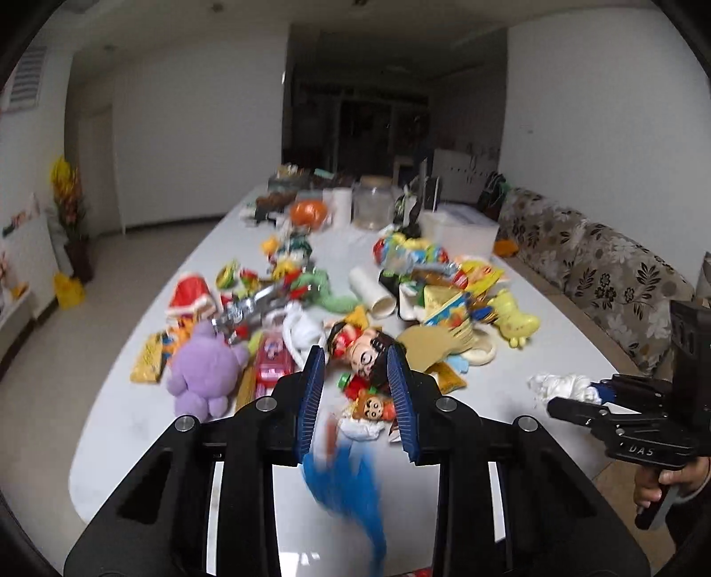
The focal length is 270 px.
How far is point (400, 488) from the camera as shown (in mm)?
194

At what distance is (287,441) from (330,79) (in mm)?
5805

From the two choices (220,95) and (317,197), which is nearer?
(317,197)

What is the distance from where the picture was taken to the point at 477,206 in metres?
2.04

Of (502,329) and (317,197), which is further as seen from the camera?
(317,197)

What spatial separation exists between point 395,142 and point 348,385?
588.0cm

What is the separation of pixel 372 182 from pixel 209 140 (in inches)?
112.59

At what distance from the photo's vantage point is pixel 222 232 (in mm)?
713

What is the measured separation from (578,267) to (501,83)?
10.571ft

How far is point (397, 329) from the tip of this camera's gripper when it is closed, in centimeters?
27.0

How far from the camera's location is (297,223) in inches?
27.70

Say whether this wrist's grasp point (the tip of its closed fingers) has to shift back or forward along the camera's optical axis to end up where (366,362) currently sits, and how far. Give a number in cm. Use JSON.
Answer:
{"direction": "forward", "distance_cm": 12.7}

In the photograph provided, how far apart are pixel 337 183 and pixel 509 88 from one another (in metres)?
2.09

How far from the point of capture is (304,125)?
4.20 meters

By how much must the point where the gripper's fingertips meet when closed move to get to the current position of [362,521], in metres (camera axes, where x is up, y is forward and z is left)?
(-0.156, 0.031, -0.004)

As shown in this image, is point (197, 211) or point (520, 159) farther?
point (197, 211)

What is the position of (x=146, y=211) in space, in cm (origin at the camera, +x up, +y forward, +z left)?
(99.7, 268.7, 275.7)

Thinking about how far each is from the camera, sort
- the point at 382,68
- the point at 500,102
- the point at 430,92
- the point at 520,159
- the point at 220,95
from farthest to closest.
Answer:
1. the point at 430,92
2. the point at 382,68
3. the point at 500,102
4. the point at 220,95
5. the point at 520,159

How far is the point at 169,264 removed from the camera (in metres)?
2.06

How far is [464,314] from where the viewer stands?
1.050 ft

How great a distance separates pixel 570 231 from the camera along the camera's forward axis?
1.21m

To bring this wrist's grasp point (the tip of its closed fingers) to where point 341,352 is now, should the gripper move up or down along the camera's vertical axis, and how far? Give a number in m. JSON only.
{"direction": "down", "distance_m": 0.033}

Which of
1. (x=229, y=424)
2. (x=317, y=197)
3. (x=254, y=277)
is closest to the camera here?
(x=229, y=424)

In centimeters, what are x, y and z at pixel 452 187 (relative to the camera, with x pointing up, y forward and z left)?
(135.5, 337.1, -128.2)

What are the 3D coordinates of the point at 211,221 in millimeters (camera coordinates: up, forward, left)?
(844, 3050, 1859)

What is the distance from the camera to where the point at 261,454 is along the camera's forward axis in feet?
0.20

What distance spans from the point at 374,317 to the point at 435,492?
27.0cm
